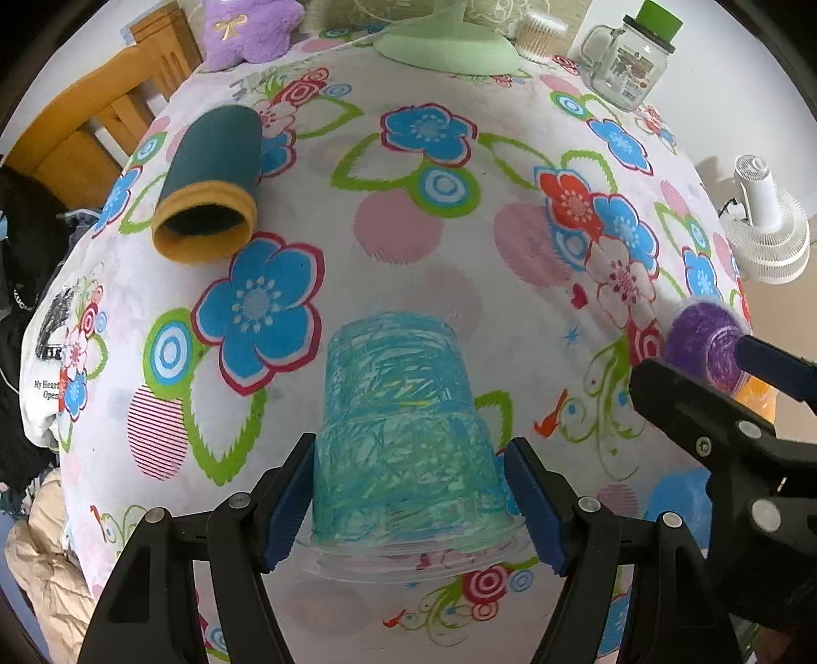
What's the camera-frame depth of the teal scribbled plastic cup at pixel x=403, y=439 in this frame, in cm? The depth is 8 centimetres.
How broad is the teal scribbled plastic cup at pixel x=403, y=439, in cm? About 5 centimetres, judging by the image.
